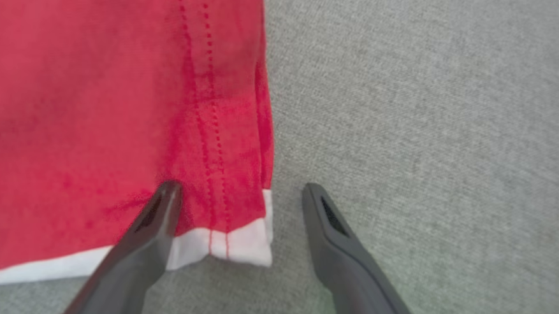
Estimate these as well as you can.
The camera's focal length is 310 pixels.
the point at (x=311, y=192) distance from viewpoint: 9.5 cm
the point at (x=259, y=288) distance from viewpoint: 8.9 cm
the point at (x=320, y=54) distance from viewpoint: 12.1 cm
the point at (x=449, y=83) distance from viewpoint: 12.5 cm
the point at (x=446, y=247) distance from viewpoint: 10.0 cm
